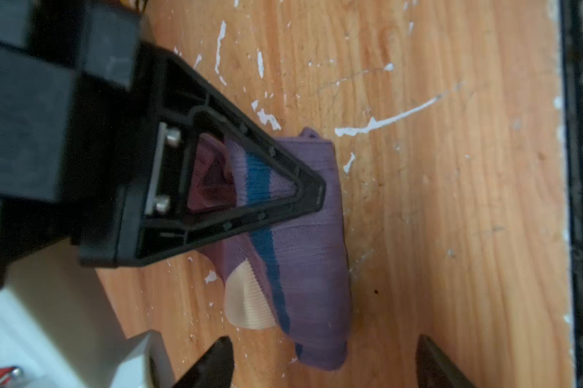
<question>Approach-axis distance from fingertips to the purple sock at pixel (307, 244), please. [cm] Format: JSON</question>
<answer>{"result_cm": 3.4}</answer>
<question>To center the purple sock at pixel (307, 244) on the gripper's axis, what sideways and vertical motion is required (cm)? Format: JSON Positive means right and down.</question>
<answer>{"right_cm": -0.5, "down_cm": -2.2}</answer>
